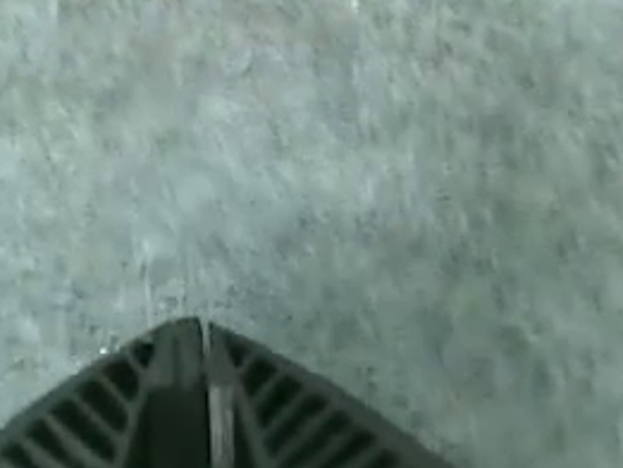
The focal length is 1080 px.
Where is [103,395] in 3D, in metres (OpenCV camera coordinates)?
(-0.023, 0.018, 0.120)

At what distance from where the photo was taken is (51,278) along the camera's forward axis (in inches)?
6.88

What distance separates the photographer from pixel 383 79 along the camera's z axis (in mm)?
194

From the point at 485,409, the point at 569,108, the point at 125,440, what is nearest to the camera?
the point at 125,440

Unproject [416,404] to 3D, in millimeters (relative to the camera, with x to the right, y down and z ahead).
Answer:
(17, 27, 174)

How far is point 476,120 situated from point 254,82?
0.132 feet

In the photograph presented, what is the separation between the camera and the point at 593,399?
0.583 feet

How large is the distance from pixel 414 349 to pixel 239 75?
57 millimetres

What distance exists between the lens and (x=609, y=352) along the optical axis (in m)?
0.181

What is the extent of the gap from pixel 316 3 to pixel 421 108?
2.8 centimetres

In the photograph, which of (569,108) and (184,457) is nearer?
(184,457)

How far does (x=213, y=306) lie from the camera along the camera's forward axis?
17.6cm

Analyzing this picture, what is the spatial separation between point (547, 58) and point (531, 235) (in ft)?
0.117

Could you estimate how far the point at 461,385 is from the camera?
0.176m

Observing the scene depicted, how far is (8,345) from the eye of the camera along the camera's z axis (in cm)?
17.0

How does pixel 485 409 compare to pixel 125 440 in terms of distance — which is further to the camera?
pixel 485 409

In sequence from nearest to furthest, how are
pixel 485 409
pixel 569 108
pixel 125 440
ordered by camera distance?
pixel 125 440, pixel 485 409, pixel 569 108

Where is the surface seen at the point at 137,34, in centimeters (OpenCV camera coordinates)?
(-3.1, -3.6, 19.1)

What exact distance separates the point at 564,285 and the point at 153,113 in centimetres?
7.6

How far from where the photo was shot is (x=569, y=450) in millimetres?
174

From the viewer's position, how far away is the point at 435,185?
188 mm

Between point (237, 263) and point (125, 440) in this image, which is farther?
point (237, 263)
